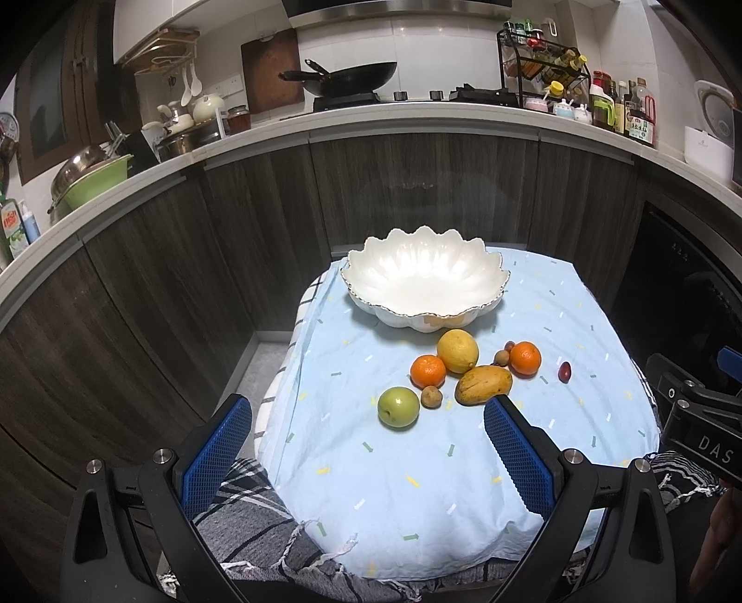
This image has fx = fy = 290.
Tell me how wide the green apple at (398, 407) is. 4.9 centimeters
How far does the camera sit from the white scalloped bowl at (424, 283)? 53.1 centimeters
For a two-finger grasp, how wide is the lemon at (457, 350)? 5.0 centimeters
which one closer to camera, the dark red fruit at (564, 371) or the wok at (352, 76)? the dark red fruit
